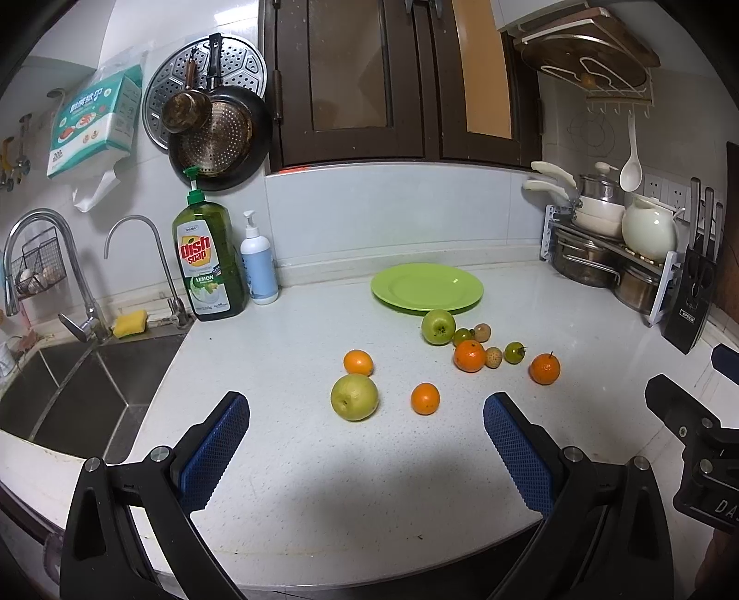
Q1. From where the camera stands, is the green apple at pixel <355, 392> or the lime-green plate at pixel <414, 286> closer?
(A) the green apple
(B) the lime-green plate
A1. (A)

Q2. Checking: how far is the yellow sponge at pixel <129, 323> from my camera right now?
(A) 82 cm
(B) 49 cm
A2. (B)

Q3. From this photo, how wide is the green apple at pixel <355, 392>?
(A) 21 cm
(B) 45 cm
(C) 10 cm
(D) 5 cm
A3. (D)

